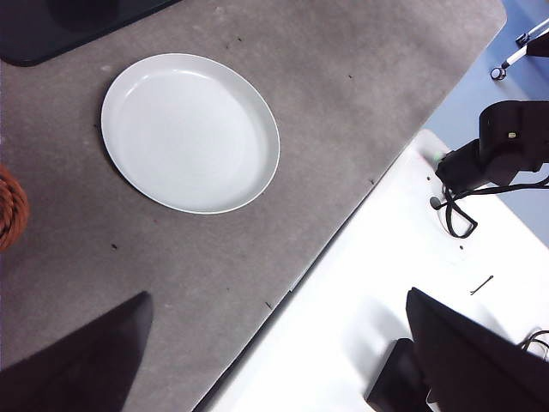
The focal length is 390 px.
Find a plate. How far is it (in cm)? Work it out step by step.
Position in the image: (190, 132)
Opposite edges: (106, 91), (274, 175)
Size in the image = sqrt((274 - 106)^2 + (175 - 91)^2) = 188 px
Actual size: about 18.9 cm
Depth = focal length * actual size / size in the image = 390 * 18.9 / 188 = 39.2 cm
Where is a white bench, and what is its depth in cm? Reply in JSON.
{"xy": [386, 310], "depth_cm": 45.7}
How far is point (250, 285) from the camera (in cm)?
39.7
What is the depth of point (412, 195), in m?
0.536
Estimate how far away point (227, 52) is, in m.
0.483
